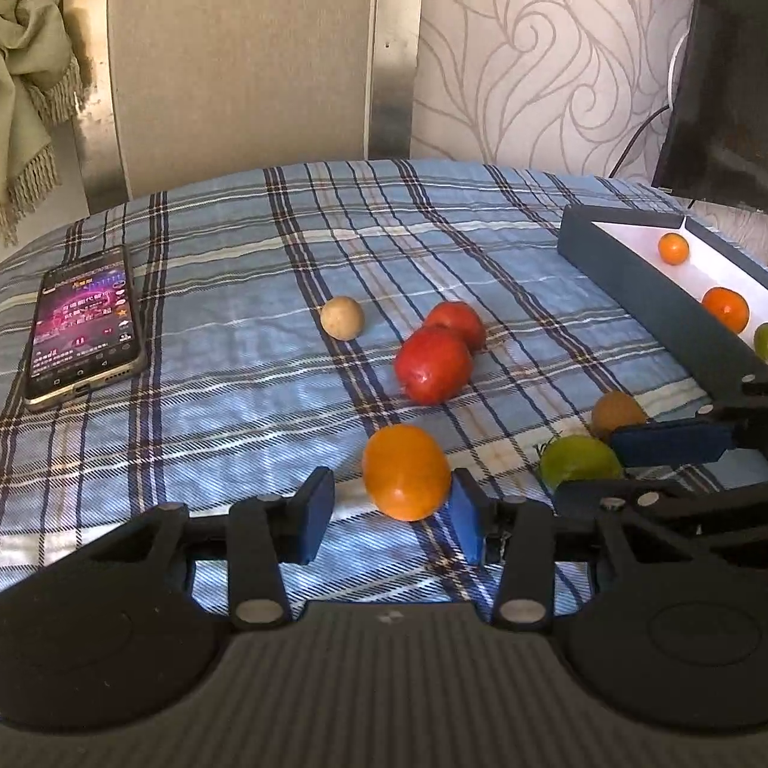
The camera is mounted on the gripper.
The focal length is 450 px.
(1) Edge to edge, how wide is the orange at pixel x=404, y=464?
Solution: 2.9 cm
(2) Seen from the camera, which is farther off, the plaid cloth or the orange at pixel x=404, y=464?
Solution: the plaid cloth
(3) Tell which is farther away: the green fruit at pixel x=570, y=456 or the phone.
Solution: the phone
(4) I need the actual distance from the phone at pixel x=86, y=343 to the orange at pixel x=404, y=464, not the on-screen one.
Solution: 19.5 cm
